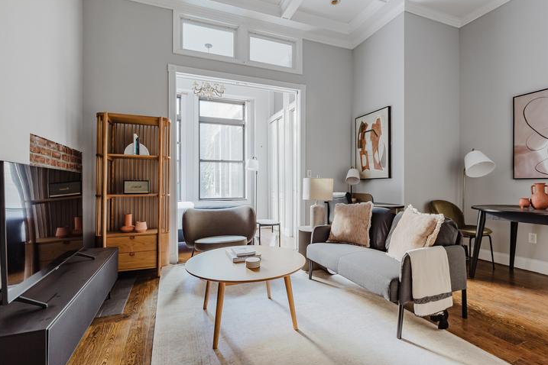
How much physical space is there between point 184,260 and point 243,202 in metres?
2.91

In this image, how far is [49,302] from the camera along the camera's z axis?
5.09 feet

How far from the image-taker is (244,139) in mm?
6815

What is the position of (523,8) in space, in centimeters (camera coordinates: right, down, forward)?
(295, -206, 343)

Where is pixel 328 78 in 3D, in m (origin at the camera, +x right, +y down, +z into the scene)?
(0.87, -1.68, 4.68)

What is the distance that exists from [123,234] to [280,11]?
350cm

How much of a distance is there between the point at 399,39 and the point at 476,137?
1.69m

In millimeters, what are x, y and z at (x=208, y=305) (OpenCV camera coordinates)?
(-551, 1035, 2449)

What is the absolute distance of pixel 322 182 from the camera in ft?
10.9

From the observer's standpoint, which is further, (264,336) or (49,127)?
(49,127)

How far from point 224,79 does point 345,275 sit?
2.98m

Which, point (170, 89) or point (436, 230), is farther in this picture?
point (170, 89)

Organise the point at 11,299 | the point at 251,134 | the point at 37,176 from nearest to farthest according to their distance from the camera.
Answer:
the point at 11,299
the point at 37,176
the point at 251,134

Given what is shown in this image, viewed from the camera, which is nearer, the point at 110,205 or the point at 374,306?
the point at 374,306

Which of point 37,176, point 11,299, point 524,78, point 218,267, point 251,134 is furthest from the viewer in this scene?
point 251,134

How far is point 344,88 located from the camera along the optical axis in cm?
480

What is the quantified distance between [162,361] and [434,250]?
1.92 meters

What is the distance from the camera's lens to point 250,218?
4000 mm

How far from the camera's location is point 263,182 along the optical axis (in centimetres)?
681

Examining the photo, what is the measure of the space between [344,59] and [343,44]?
225mm

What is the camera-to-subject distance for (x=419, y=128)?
391cm

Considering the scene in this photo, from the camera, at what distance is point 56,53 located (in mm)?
2576

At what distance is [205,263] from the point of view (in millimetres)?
2215
